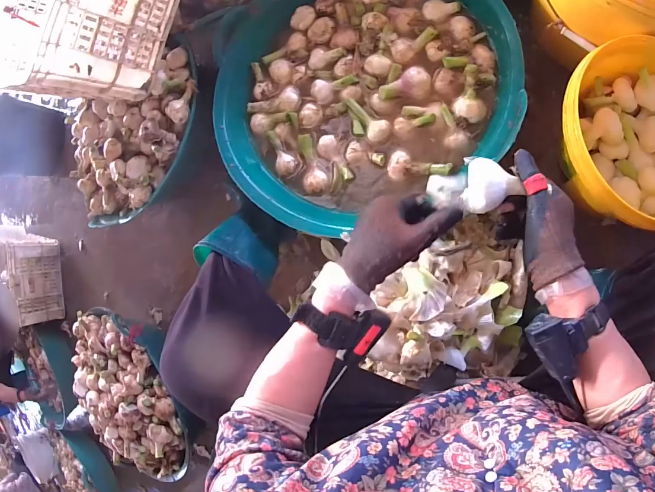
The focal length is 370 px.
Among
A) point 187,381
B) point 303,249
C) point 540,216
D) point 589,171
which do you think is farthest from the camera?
point 303,249

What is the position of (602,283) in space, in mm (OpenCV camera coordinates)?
(365, 58, 389)

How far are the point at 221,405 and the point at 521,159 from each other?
0.454 meters

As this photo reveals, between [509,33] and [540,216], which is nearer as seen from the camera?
[540,216]

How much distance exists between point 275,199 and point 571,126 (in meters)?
0.474

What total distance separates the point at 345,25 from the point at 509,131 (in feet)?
1.202

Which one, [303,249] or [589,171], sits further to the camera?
[303,249]

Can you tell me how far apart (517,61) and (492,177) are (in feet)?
0.881

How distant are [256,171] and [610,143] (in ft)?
1.989

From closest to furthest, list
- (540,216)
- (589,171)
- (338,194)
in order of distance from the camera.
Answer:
(540,216) → (589,171) → (338,194)

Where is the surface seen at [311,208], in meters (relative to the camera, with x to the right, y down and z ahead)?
(-0.027, -0.062, 0.615)

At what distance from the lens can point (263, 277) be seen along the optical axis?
0.595 m

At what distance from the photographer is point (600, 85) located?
16.18 inches

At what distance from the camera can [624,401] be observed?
243 mm

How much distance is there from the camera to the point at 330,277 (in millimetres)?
365

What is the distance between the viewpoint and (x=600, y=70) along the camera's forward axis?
0.377 meters

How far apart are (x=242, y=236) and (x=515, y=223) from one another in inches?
17.49

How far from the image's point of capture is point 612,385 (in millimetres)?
258

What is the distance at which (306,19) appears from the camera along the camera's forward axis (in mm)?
624

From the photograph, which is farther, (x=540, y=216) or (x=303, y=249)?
(x=303, y=249)

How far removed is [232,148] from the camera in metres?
0.660

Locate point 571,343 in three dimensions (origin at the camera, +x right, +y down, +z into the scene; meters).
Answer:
(0.221, 0.095, 0.274)

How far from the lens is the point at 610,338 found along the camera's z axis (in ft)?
0.880
